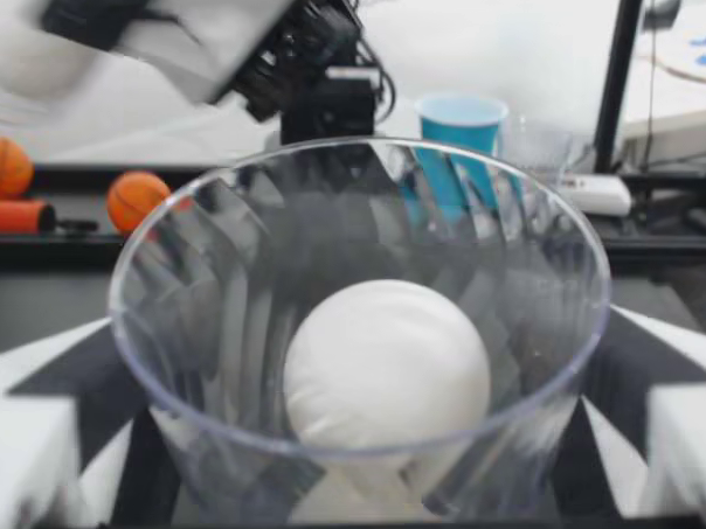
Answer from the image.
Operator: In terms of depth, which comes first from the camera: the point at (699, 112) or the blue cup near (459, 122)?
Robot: The blue cup near (459, 122)
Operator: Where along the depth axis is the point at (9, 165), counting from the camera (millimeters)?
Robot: 790 mm
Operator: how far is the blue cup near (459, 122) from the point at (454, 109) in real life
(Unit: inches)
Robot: 1.7 in
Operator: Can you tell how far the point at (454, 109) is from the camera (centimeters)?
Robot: 76.1 cm
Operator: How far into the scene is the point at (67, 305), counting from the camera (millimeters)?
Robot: 632 mm
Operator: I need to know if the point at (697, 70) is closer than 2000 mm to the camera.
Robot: Yes
